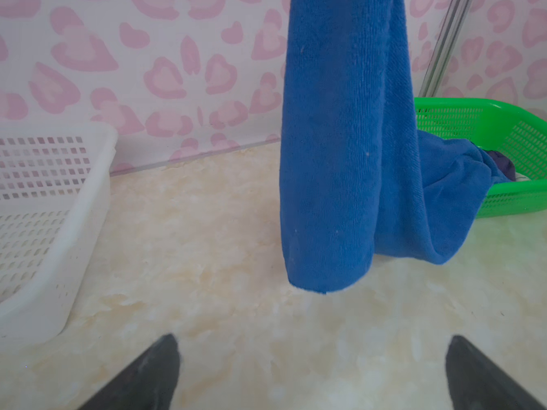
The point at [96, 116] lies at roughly forty-six centimetres from the camera.
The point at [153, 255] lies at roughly thirty-eight centimetres from the camera.
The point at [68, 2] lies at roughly thirty-seven centimetres from the camera.
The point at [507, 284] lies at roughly thirty-four centimetres from the camera.
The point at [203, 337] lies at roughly thirty-one centimetres from the camera.
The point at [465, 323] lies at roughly thirty centimetres from the camera.
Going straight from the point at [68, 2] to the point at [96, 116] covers fourteen centimetres.
